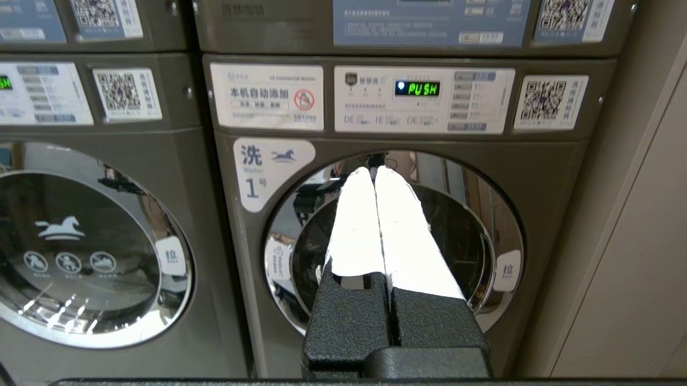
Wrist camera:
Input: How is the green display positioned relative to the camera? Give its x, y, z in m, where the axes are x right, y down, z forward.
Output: (0.102, -0.166, 0.552)
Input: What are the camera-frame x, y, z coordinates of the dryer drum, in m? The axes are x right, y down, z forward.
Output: (0.234, 0.033, 0.662)
